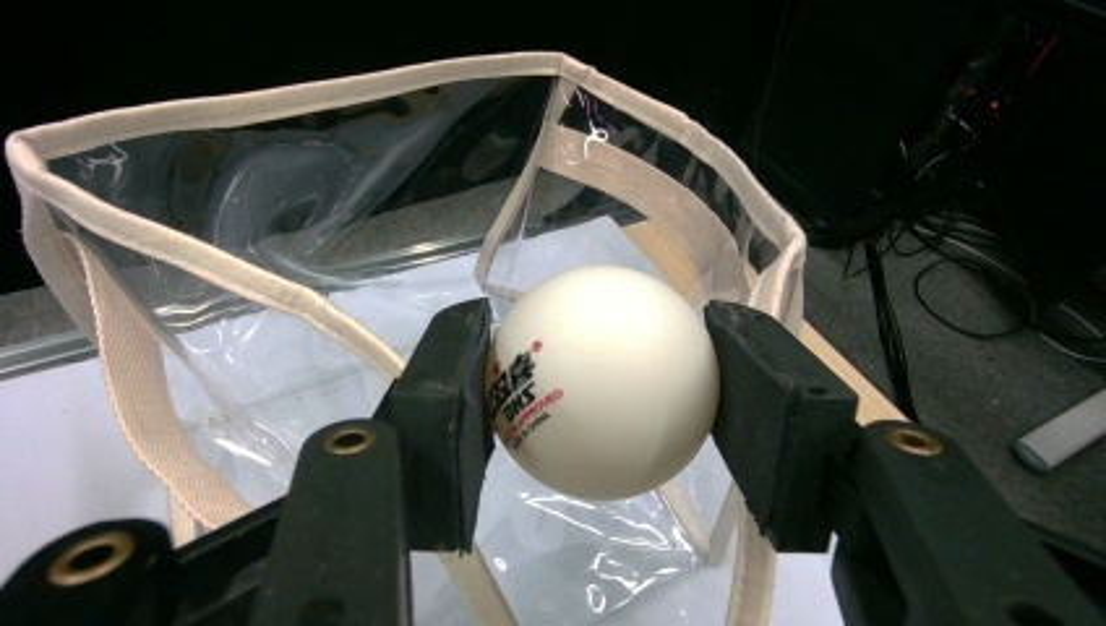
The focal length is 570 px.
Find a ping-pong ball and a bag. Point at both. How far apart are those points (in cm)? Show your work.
Ping-pong ball: at (601, 356), depth ≈ 8.5 cm
Bag: at (262, 228), depth ≈ 25.1 cm
Difference in the image plane ≈ 14.3 cm
Depth difference = 25.1 − 8.5 = 16.6 cm
Straight-line distance = √(difference in the image plane² + depth difference²) = √(14.3² + 16.6²) = 21.9 cm
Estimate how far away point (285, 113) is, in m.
0.215
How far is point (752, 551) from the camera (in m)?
0.136
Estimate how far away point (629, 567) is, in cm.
30.0
